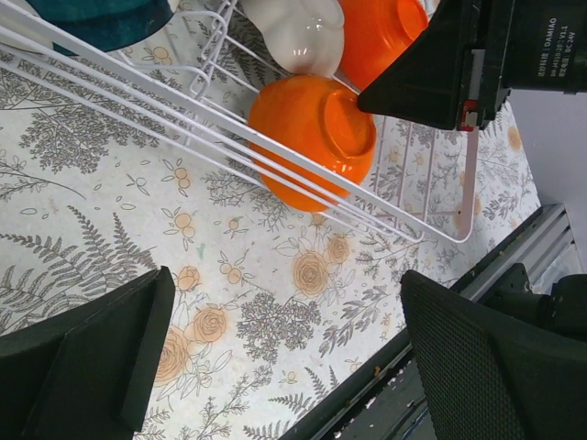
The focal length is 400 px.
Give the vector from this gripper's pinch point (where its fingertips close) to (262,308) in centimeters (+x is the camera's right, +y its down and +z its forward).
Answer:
(-2.2, 5.4, 18.2)

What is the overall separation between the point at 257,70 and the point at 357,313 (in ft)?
0.82

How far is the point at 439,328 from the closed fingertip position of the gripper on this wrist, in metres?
0.06

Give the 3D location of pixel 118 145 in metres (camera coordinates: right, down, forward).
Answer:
(-0.125, -0.053, 0.280)

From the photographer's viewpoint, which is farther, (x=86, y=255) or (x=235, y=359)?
(x=235, y=359)

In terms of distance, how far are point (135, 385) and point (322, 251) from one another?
0.27 metres

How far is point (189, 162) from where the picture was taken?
12.20 inches

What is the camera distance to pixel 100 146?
0.27 m

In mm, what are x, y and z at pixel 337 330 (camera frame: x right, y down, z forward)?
(41, 105, 374)

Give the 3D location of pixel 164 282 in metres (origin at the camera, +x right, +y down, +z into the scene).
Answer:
(-0.046, 0.022, 0.138)

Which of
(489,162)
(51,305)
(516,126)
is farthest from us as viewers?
(516,126)

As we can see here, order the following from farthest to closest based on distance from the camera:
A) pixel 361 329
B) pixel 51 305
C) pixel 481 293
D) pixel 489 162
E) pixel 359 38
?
1. pixel 489 162
2. pixel 481 293
3. pixel 361 329
4. pixel 359 38
5. pixel 51 305

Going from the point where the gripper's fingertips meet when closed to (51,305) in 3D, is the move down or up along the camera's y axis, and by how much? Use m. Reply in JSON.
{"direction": "down", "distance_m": 0.034}

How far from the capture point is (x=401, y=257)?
43.9 centimetres

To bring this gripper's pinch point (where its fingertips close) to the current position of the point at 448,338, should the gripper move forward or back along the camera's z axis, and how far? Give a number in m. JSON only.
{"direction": "back", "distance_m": 0.047}

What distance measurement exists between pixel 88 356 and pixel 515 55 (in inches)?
10.05

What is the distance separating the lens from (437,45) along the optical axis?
248 mm

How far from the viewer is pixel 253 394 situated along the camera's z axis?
317 millimetres

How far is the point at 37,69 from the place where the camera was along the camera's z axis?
0.841 ft

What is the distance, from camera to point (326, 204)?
309 mm

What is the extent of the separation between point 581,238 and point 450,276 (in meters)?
0.40

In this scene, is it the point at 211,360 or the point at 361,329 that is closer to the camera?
the point at 211,360

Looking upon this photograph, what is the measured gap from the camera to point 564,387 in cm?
5.9

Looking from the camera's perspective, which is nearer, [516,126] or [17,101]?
[17,101]

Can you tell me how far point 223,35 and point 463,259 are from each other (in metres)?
0.39

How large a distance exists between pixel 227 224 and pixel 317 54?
15.4cm

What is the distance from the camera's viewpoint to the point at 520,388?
0.07m
